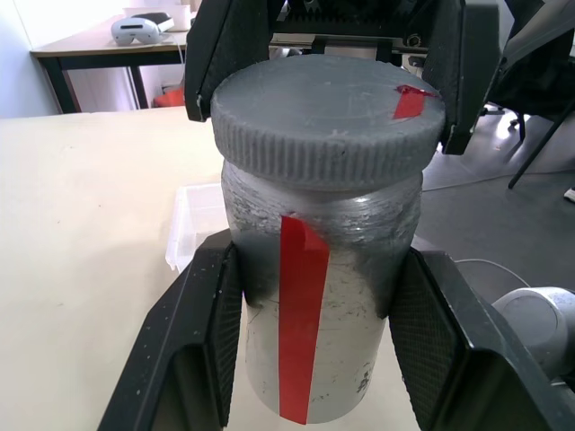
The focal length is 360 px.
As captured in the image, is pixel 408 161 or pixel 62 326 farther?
pixel 62 326

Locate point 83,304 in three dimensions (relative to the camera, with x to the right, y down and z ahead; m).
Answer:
(-0.162, 0.073, 0.281)

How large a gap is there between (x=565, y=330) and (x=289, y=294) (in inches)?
13.95

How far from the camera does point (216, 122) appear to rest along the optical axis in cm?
6.8

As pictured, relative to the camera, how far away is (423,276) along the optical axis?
73 millimetres

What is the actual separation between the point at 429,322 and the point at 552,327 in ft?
1.142

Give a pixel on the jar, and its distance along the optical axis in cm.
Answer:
[319, 297], 7.6 cm

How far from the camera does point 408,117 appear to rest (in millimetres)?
63

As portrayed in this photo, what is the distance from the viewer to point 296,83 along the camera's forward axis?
0.075 m

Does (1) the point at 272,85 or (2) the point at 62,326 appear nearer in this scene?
(1) the point at 272,85

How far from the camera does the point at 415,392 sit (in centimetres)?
7.4

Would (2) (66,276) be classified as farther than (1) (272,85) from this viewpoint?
Yes

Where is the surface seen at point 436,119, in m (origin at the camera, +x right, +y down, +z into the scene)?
(0.027, -0.017, 0.064)

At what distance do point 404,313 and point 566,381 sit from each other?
1.235 ft

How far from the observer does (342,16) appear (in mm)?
119

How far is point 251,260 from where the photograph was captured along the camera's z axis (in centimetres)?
7.9

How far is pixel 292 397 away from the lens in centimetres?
9.8

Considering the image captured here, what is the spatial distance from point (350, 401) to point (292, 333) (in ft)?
0.120
